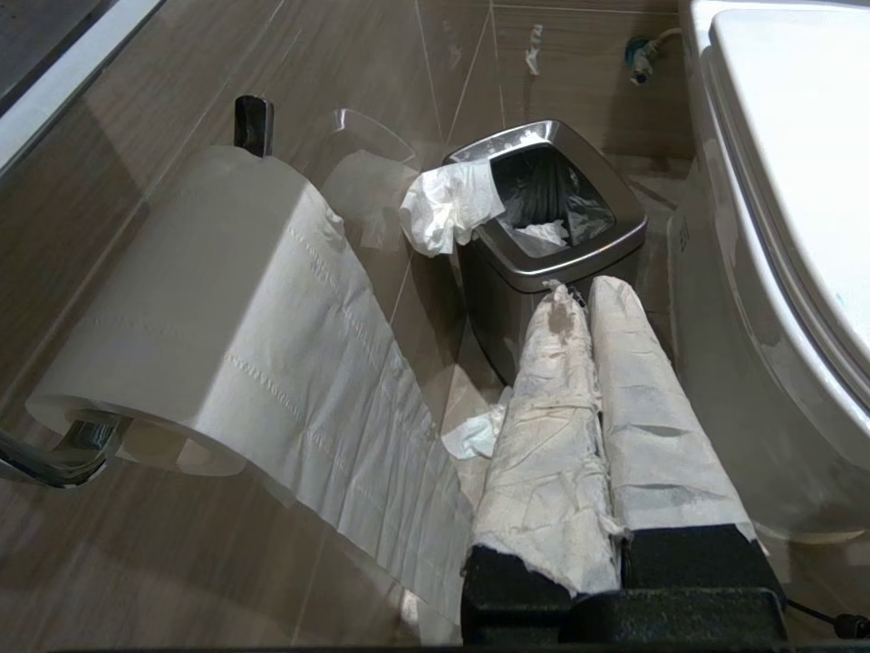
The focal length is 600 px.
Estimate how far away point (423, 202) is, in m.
0.65
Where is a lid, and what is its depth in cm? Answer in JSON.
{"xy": [562, 187], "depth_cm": 78.2}
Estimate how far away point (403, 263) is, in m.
0.65
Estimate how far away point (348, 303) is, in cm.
27.1
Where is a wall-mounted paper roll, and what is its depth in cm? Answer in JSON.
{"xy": [232, 345], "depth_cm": 18.9}
